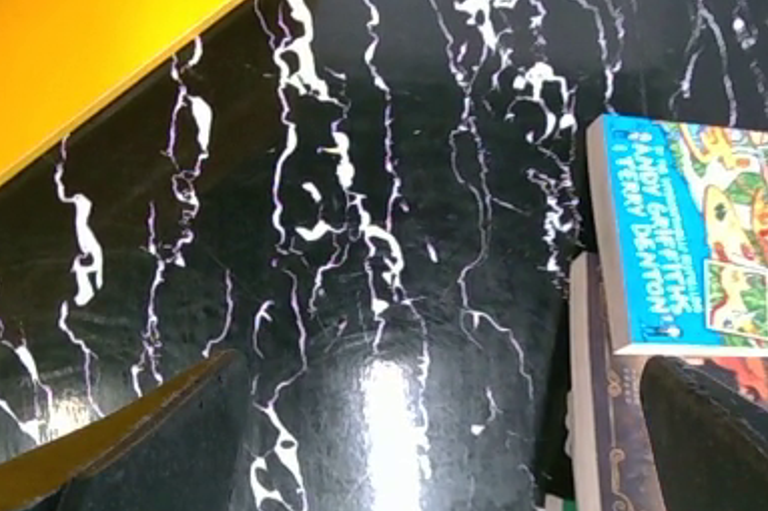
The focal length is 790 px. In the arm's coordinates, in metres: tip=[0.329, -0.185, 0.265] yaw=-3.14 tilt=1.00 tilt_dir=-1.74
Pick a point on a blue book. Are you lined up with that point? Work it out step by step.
Blue book: at (746, 243)
Where the gripper would land if lowered vertically: (324, 367)
Offset right in the image ≈ 0.215 m
Offset up in the image ≈ 0.069 m
Image right, in the arm's axes = (cos(yaw), sin(yaw)) = (cos(-3.14), sin(-3.14)) = (-1.000, -0.002)
Image up, in the arm's axes = (-sin(yaw), cos(yaw)) = (0.002, -1.000)
Move = offset right × image right + offset up × image up = 0.215 × (-1.000, -0.002) + 0.069 × (0.002, -1.000) = (-0.215, -0.069) m
New position = tip + move = (0.329, -0.185) + (-0.215, -0.069) = (0.114, -0.254) m
Length of the move = √((-0.215)² + (-0.069)²) = 0.226 m
Lined up (within 0.02 m)? 0.226 ≥ 0.02, so no
